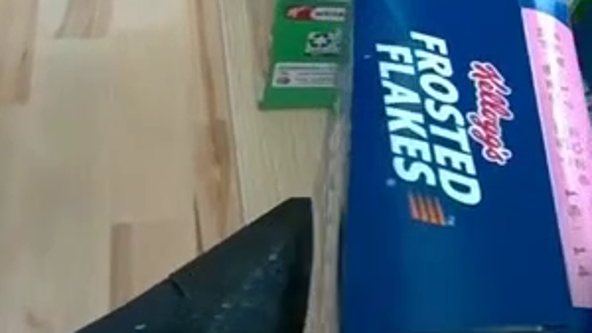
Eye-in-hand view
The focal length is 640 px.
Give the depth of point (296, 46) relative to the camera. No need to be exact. About 21 cm from the camera.
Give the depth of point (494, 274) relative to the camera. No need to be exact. About 8 cm from the camera.
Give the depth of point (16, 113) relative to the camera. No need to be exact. About 39 cm from the camera.
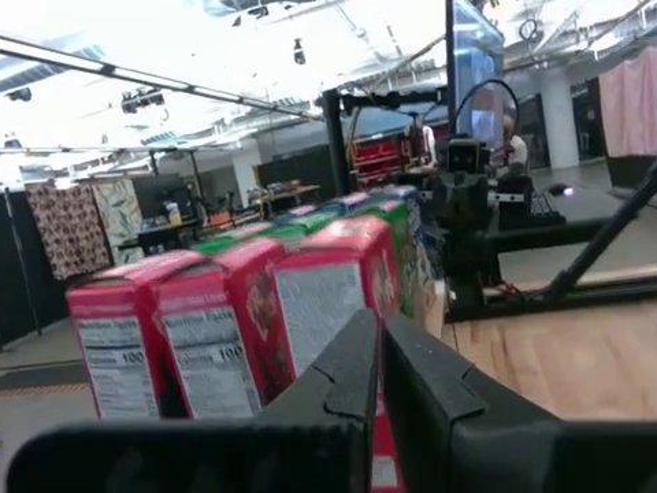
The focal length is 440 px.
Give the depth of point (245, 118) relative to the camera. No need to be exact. About 518 cm from the camera.
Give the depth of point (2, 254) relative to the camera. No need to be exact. About 483 cm from the camera.
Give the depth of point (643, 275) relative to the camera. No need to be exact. About 73 cm from the camera.
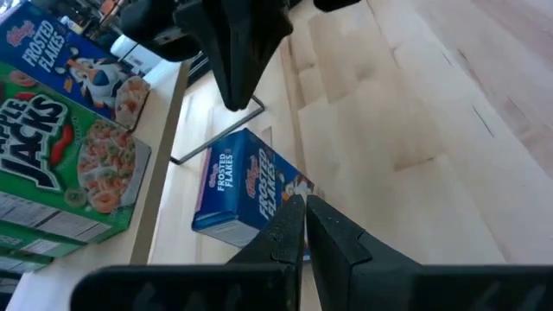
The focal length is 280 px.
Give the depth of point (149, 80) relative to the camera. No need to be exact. About 33 cm from the camera.
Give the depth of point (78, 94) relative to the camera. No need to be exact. About 25 cm from the camera.
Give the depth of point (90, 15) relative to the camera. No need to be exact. About 381 cm from the camera.
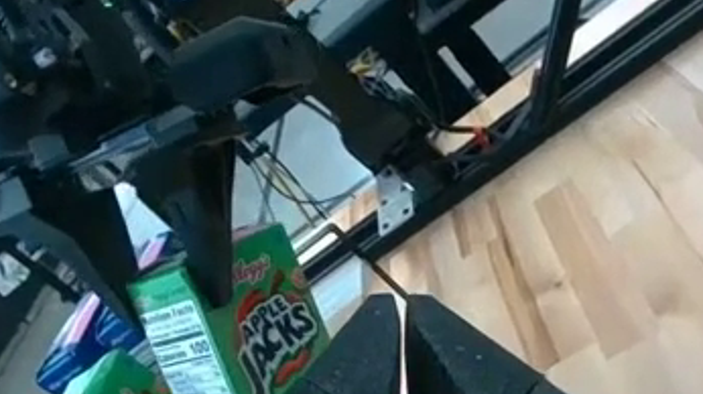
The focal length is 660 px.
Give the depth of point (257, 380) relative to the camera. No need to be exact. About 29 cm from the camera.
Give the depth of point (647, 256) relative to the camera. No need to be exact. About 49 cm from the camera.
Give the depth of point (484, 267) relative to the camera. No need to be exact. About 62 cm from the camera.
